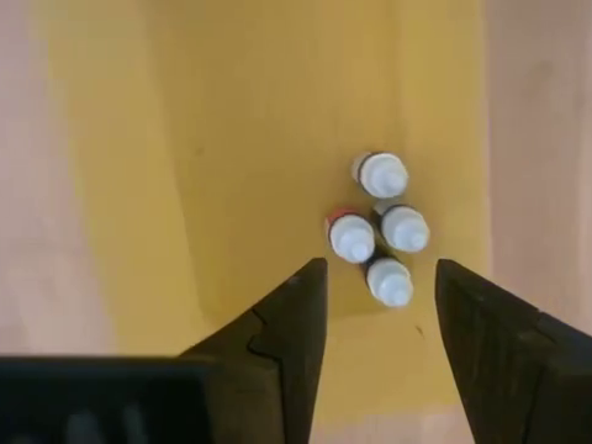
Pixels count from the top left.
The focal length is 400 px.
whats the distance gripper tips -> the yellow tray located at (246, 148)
107 millimetres

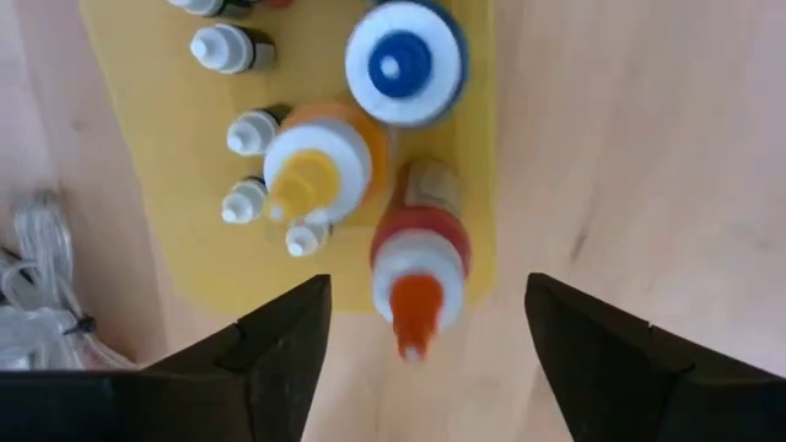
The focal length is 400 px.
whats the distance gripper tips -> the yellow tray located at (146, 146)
183 millimetres

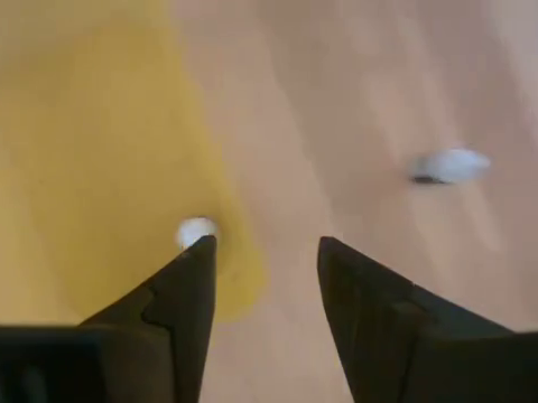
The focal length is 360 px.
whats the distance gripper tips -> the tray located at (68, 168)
161 millimetres

